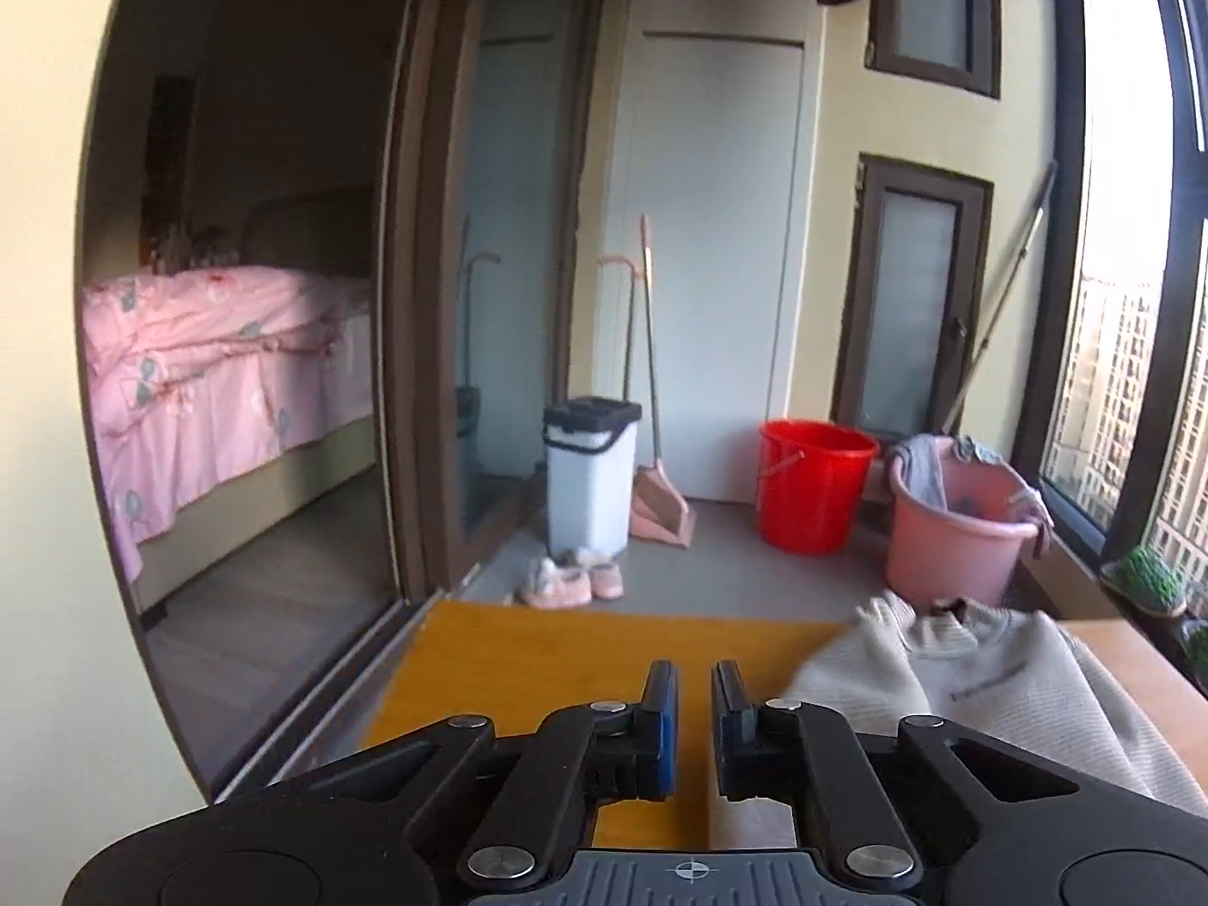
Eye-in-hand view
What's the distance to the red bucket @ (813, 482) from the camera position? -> 1.71 metres
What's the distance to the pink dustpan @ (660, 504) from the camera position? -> 1.82 metres
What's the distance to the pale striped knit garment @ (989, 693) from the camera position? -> 0.35 metres
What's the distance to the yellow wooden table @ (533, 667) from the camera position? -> 0.39 metres
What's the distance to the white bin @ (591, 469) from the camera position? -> 1.49 metres
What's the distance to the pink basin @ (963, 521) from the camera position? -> 1.40 metres
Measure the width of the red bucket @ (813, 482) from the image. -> 0.30 metres
